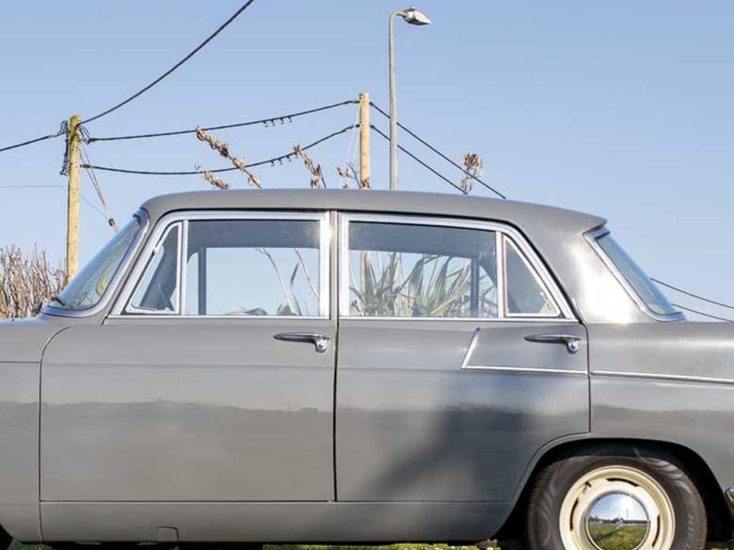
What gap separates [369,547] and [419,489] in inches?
114

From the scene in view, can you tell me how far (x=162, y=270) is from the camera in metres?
6.72

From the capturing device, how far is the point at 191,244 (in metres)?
6.78

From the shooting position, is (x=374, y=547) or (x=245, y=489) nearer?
(x=245, y=489)

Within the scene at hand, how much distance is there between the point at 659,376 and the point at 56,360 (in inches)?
106

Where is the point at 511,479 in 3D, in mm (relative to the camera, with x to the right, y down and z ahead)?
(644, 910, 6505)

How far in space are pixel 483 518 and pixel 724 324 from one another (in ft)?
4.65

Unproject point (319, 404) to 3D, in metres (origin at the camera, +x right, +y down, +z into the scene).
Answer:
(-0.21, 0.57, 6.43)

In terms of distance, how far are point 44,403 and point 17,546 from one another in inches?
124

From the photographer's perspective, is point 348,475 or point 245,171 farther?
point 245,171

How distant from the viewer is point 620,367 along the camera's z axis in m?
6.57

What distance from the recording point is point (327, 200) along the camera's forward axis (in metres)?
6.88

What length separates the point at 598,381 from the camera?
6.55 meters

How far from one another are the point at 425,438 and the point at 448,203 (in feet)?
3.85

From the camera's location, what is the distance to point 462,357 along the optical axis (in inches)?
258

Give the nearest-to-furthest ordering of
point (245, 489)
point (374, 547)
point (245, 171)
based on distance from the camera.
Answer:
point (245, 489) → point (374, 547) → point (245, 171)

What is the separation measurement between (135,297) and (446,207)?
1515 mm

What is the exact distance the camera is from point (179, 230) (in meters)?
6.78

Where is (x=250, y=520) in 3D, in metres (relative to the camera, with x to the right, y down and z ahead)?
(-0.52, 1.09, 6.43)

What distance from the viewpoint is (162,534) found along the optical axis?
21.2 feet

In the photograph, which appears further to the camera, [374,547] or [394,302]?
[374,547]

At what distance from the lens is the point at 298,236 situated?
22.4 ft

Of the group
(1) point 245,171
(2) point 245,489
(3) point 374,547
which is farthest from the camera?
(1) point 245,171
